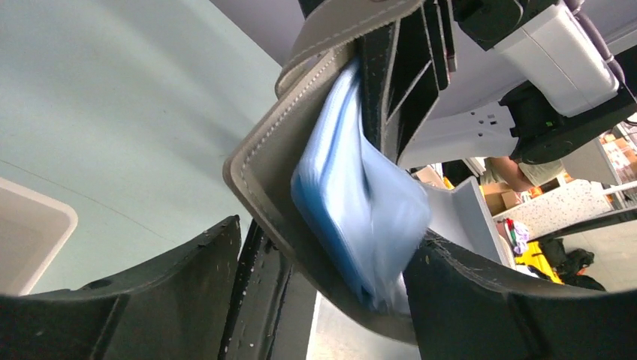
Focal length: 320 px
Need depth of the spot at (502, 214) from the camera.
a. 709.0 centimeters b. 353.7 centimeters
b
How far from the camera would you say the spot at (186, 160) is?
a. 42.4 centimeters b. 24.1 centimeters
a
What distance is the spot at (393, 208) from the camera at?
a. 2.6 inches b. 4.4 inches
b
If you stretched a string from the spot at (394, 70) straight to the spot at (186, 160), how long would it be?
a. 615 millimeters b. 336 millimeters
b
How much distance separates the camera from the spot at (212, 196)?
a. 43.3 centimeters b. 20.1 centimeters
a
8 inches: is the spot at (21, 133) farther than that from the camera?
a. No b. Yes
b
